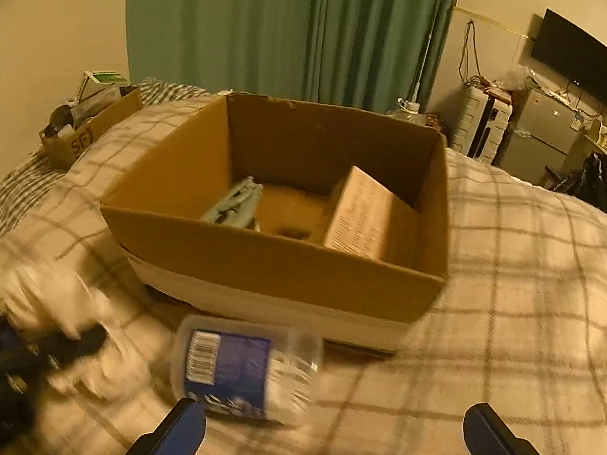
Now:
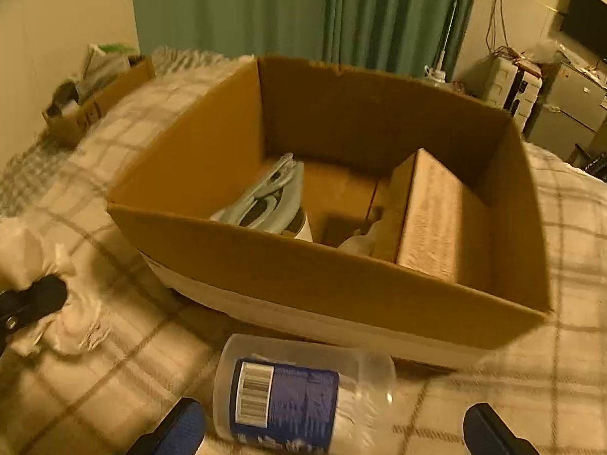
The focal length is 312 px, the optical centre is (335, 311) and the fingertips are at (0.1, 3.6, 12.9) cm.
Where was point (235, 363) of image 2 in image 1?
[189, 332]
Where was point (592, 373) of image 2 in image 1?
[528, 352]
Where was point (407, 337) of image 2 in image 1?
[334, 314]
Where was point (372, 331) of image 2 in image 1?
[305, 309]
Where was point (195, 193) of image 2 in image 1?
[171, 205]
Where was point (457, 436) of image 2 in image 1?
[387, 408]
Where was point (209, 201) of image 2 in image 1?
[182, 215]
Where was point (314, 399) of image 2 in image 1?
[251, 360]
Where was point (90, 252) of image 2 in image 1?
[82, 253]
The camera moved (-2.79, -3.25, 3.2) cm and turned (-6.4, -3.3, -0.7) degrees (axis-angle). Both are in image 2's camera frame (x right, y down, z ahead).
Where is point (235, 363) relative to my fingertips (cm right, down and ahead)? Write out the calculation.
Same point in image 1: (189, 332)
Lens distortion: small
Without the rotation = (189, 332) rotated by (6.4, 3.3, 0.7) degrees = (210, 295)
Shift in y = 295 - 363 = -68 px
Pixels from centre = 295 - 311 = -16 px
Depth = (focal length · move down - pixels from centre · move ahead) / shift = (312 · (-3.25) - (-16) · 3.2) / (-68) = (-1014 - (-51.2)) / (-68) = -962.8 / (-68) = 14.2 cm
Right of the camera ≈ -4.8 cm
Down from the camera ≈ 2.4 cm
Offset = (right, down, depth) - fingertips = (-4.8, 2.4, 14.2) - (0.1, 3.6, 12.9) = (-4.9, -1.2, 1.3) cm
Would the fingertips close on that exact spot? maybe
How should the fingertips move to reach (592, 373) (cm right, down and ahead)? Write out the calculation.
Same point in image 1: (528, 352)
Lens distortion: too large to triangulate
Estimated depth ≈ 16.2 cm
Right of the camera ≈ 18.2 cm
Down from the camera ≈ 4.4 cm
Offset = (right, down, depth) - fingertips = (18.2, 4.4, 16.2) - (0.1, 3.6, 12.9) = (18.1, 0.8, 3.3) cm
Would the fingertips close on that exact spot? no
